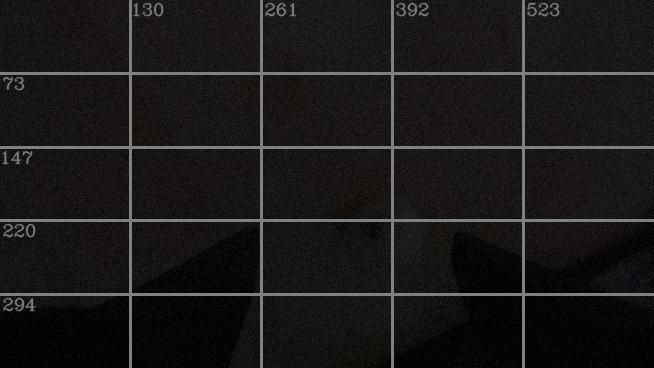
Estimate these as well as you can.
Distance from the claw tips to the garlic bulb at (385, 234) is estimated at 9.5 cm.
